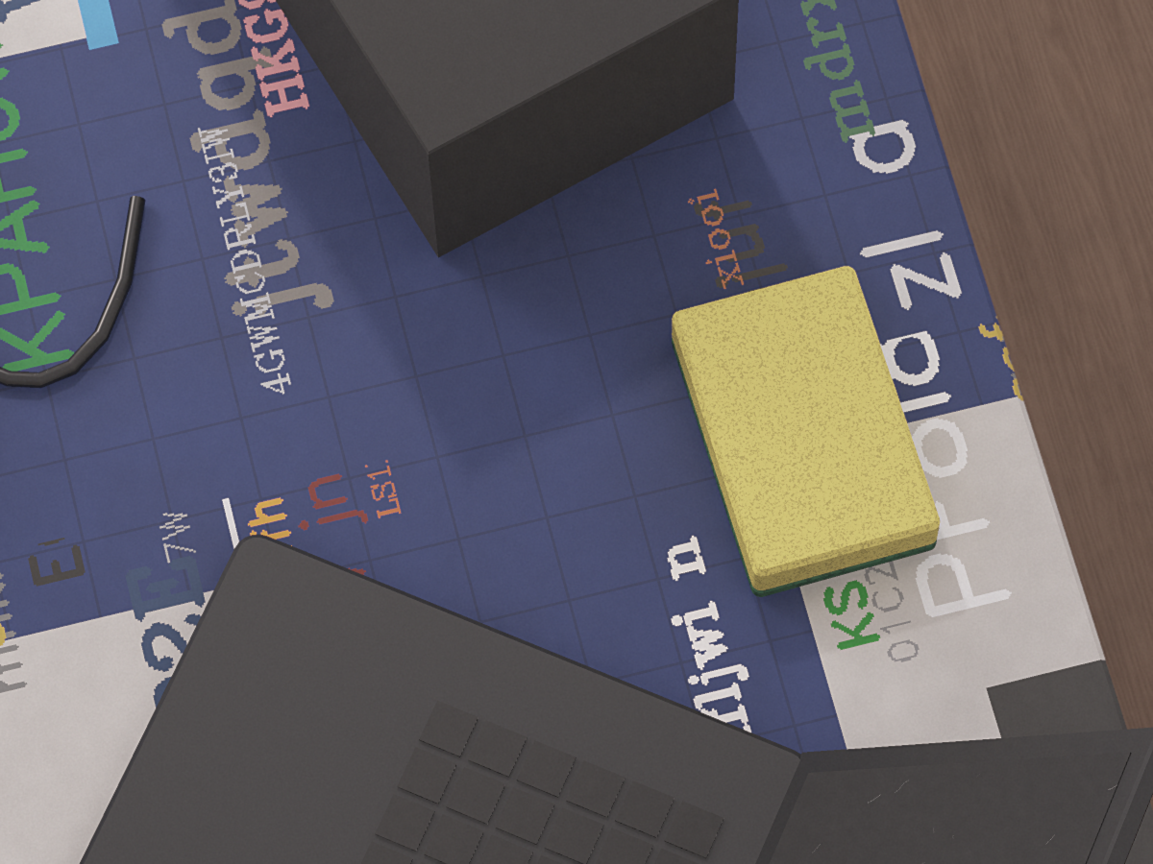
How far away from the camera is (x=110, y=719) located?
1606mm

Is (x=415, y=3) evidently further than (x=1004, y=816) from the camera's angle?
Yes

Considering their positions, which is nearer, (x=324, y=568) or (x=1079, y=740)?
(x=1079, y=740)

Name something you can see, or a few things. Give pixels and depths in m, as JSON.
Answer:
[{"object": "sponge", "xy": [804, 431], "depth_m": 1.618}]

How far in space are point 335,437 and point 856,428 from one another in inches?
7.58

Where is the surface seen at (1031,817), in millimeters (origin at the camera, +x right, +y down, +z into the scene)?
(147, 125, 1443)

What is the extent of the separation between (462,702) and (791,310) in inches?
7.47

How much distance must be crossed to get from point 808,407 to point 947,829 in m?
0.204

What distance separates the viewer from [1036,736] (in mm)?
1468

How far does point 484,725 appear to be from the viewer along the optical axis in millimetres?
1590

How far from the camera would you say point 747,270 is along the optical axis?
166.9 cm

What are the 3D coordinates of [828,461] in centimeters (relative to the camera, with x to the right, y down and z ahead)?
(9.1, 1.1, 161.4)

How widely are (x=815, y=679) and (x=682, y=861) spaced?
88 millimetres

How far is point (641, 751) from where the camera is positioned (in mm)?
1587

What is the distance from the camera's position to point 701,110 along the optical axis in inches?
66.45

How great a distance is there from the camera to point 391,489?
163.8 centimetres

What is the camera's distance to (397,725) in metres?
1.591
